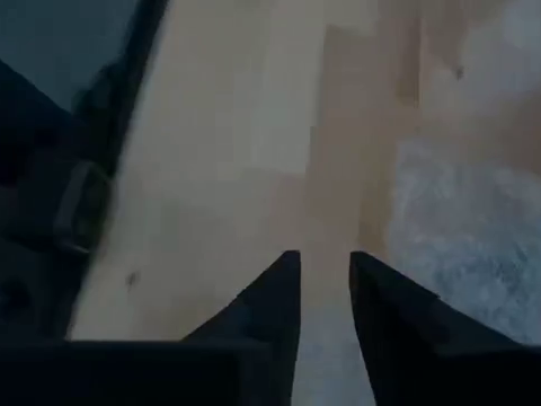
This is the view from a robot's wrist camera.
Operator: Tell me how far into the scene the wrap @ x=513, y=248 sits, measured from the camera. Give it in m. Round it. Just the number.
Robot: 0.26
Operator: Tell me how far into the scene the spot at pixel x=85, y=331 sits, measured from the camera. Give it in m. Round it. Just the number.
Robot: 0.20
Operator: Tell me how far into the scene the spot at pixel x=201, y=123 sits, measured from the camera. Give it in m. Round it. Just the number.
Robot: 0.25
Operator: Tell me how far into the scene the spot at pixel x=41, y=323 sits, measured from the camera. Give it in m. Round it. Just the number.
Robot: 0.18
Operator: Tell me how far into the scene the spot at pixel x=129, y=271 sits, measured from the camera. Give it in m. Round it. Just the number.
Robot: 0.21
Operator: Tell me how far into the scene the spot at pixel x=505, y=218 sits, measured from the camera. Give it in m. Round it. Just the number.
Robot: 0.27
